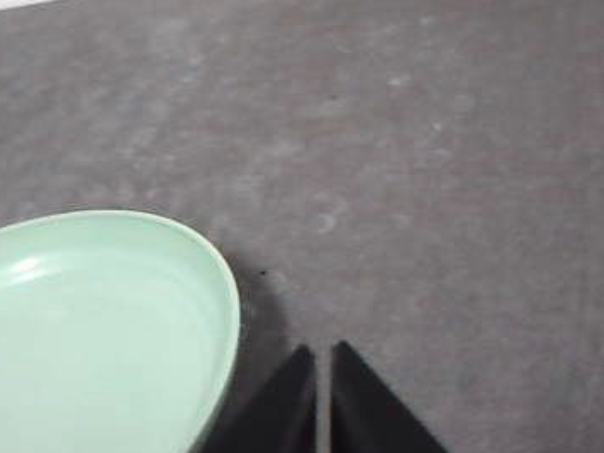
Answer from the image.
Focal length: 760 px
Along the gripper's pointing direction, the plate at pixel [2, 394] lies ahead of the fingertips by 0.153 m.
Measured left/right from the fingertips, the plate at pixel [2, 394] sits 0.127 m left.
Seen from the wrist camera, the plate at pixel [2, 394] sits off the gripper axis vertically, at 0.117 m down.
